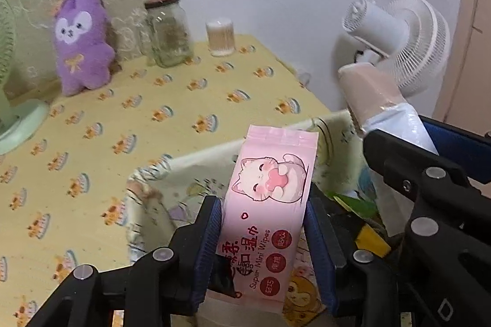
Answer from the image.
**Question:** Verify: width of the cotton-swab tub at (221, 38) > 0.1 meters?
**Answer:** No

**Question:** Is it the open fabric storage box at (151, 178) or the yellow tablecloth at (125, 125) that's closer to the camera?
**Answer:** The open fabric storage box

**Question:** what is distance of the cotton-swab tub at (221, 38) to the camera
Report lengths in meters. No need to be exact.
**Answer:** 0.52 meters

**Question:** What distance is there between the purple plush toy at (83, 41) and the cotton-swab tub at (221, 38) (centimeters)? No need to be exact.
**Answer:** 28 centimeters

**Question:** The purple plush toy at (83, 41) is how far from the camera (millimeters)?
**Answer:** 428 millimeters

